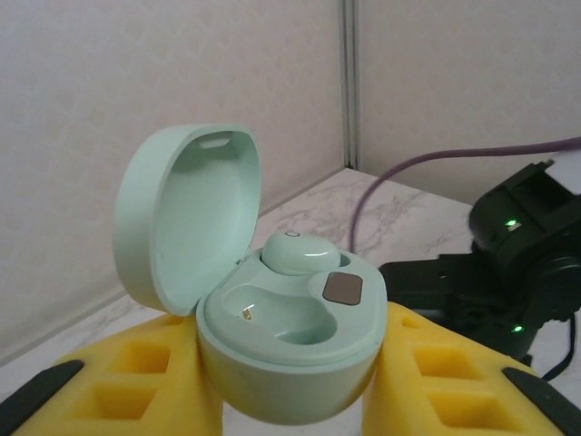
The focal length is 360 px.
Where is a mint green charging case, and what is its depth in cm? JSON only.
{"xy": [290, 364], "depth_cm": 5.8}
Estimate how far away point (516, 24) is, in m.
0.62
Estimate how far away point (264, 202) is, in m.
0.85
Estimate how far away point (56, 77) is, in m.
0.48
